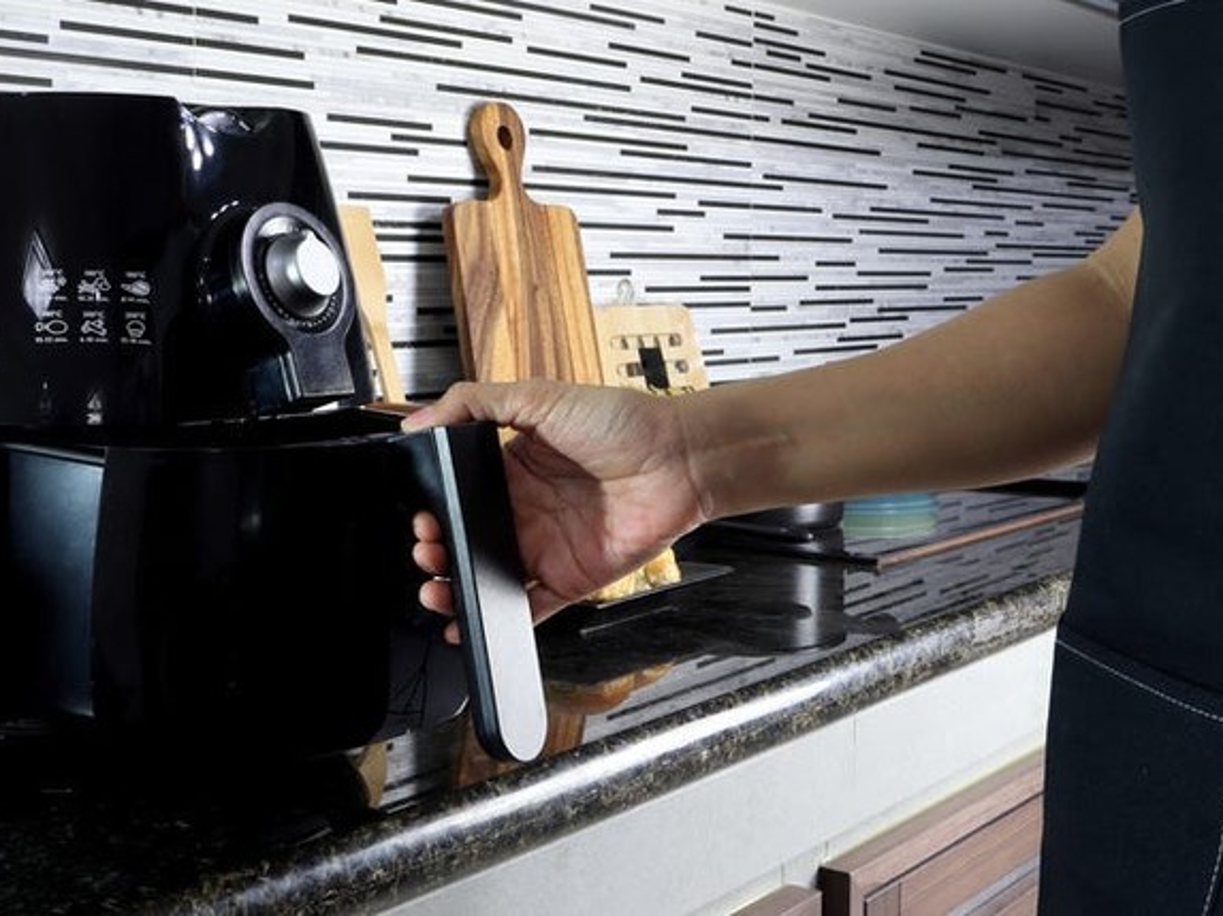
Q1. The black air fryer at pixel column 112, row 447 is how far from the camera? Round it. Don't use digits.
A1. One hundred centimetres

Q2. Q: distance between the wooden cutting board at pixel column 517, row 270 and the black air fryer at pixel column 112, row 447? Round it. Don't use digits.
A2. Seventy-seven centimetres

